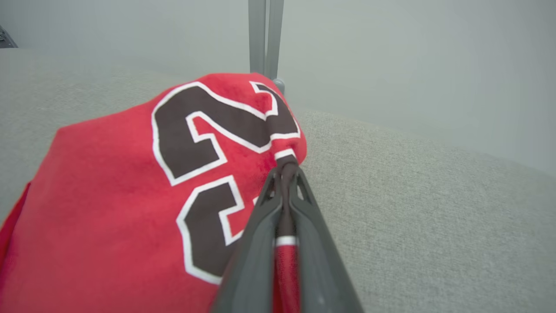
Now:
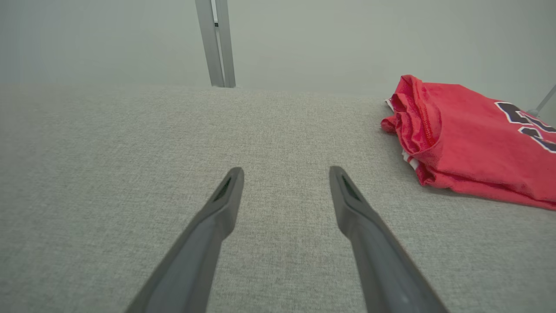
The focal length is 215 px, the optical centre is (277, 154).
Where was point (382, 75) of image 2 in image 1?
[453, 100]
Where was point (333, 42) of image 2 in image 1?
[405, 50]
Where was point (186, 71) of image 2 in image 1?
[223, 53]
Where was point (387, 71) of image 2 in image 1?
[461, 97]
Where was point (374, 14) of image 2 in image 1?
[469, 27]
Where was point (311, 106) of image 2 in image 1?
[374, 165]
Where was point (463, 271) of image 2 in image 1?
out of view
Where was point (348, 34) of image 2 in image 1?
[427, 44]
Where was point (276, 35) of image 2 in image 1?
[337, 30]
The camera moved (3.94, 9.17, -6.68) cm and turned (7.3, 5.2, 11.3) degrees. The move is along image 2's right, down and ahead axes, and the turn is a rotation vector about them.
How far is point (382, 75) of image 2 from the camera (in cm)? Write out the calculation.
Match in image 1: (453, 100)
Lens distortion: small
Corrected for the turn = (453, 100) rotated by (-7.3, -5.2, -11.3) degrees = (408, 102)
Disparity in y = 102 - 75 = 27 px
Pixels from centre = 102 - 154 = -52 px
Depth = (focal length · move down - pixels from centre · move ahead) / disparity = (215 · 9.17 - (-52) · (-6.68)) / 27 = (1971.55 - 347.36) / 27 = 1624.19 / 27 = 60.2 cm
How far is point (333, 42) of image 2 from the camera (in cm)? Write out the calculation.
Match in image 1: (405, 50)
Lens distortion: small
Corrected for the turn = (405, 50) rotated by (-7.3, -5.2, -11.3) degrees = (356, 67)
Disparity in y = 67 - 42 = 25 px
Pixels from centre = 67 - 154 = -87 px
Depth = (focal length · move down - pixels from centre · move ahead) / disparity = (215 · 9.17 - (-87) · (-6.68)) / 25 = (1971.55 - 581.16) / 25 = 1390.39 / 25 = 55.6 cm
